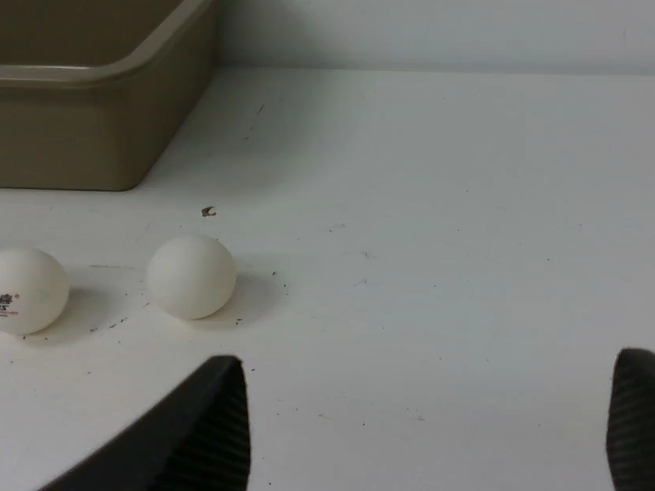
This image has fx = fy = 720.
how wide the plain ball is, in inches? 1.6
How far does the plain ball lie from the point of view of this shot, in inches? 13.0
